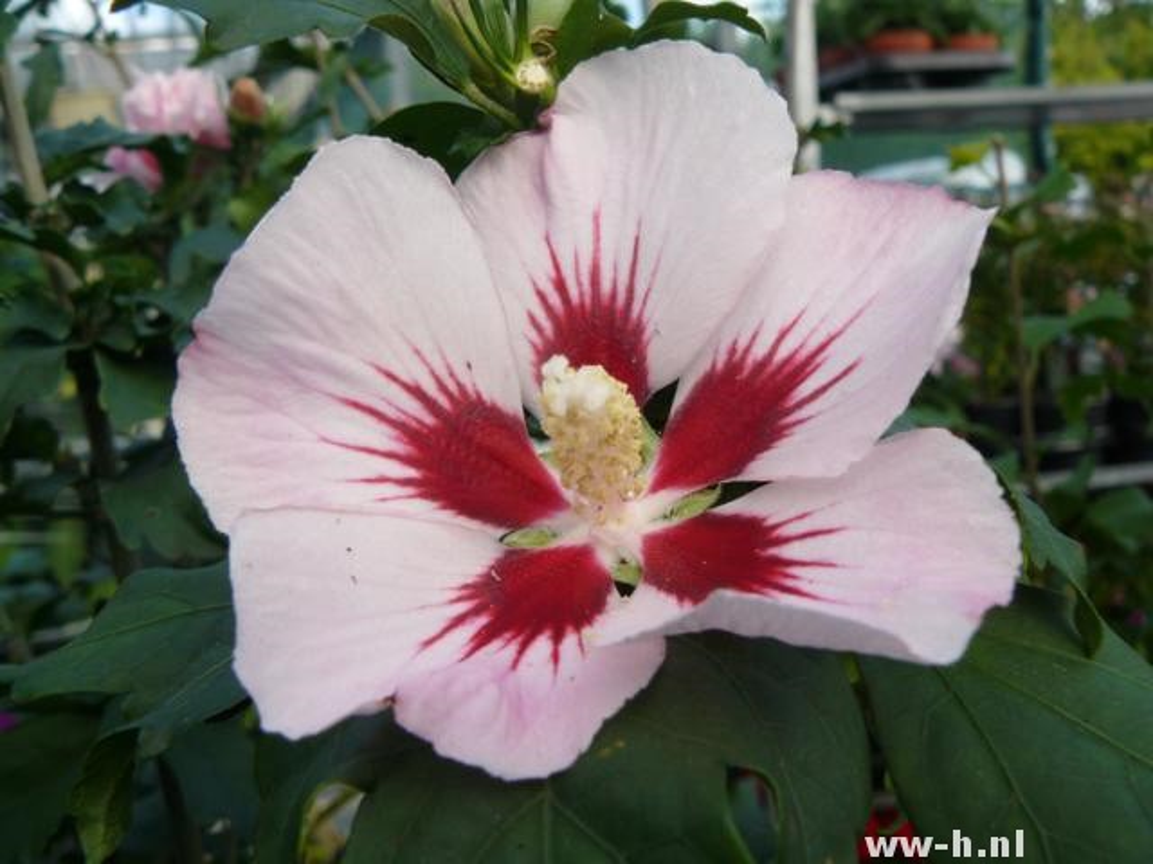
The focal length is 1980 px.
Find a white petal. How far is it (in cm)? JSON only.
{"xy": [357, 357], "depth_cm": 25.3}
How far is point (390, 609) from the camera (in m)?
0.236
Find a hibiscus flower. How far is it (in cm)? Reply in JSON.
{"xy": [579, 346], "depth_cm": 27.1}
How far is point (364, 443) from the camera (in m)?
0.254
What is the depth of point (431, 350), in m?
0.258
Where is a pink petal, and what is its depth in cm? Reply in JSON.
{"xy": [429, 636], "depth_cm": 23.5}
